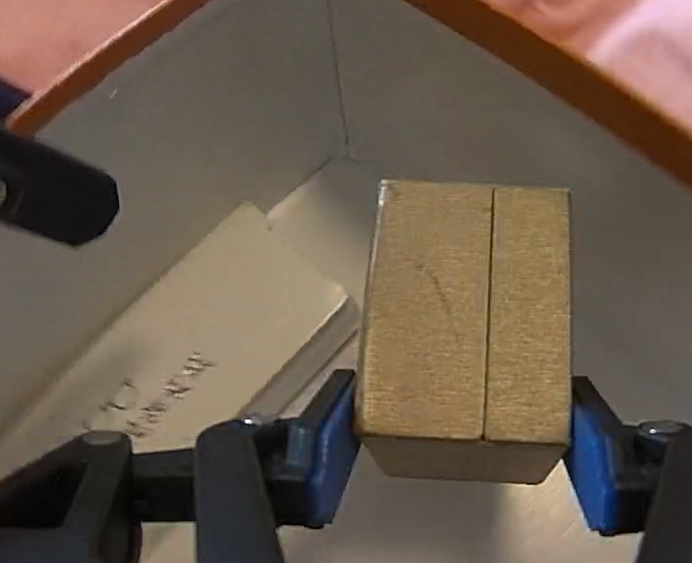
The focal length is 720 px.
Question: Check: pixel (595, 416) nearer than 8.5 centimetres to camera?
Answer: no

